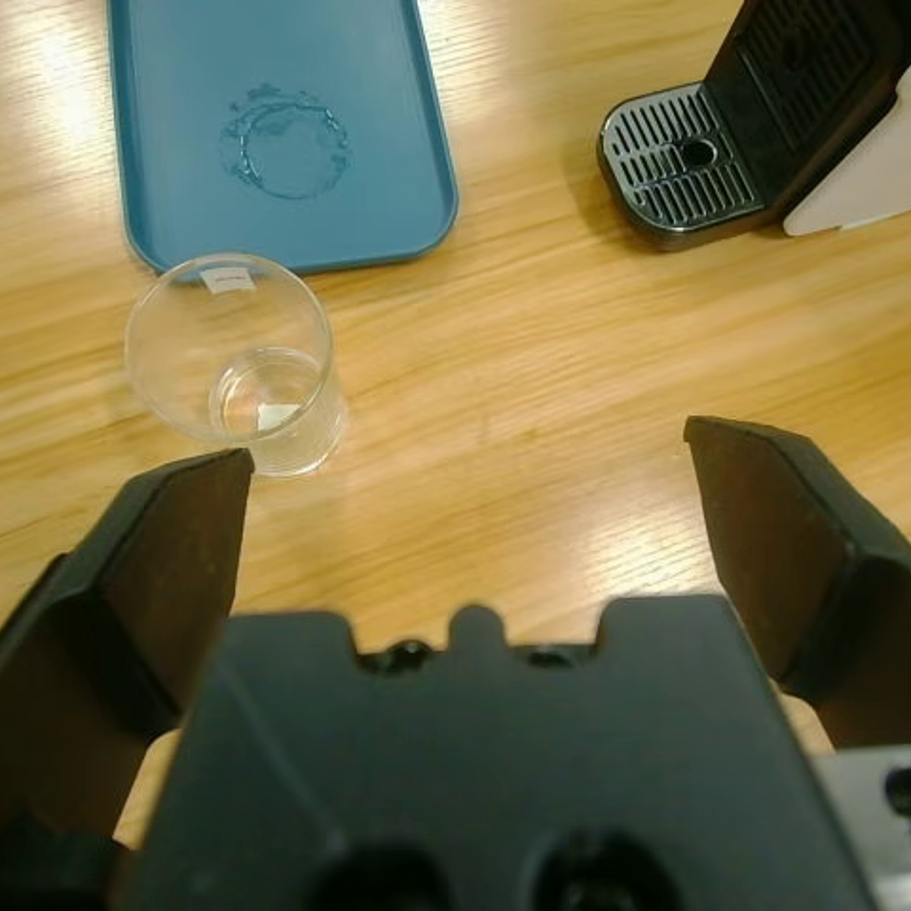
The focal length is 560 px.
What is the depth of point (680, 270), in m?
0.320
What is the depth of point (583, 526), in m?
0.290
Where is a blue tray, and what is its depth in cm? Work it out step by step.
Position in the image: (281, 126)
Opposite edges: (118, 135), (443, 135)
Size in the image = 443 - 118 = 325 px
Real size ≈ 17.1 cm
Distance from the camera = focal length * real size / size in the image = 560 * 17.1 / 325 = 29.5 cm
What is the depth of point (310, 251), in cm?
29.8
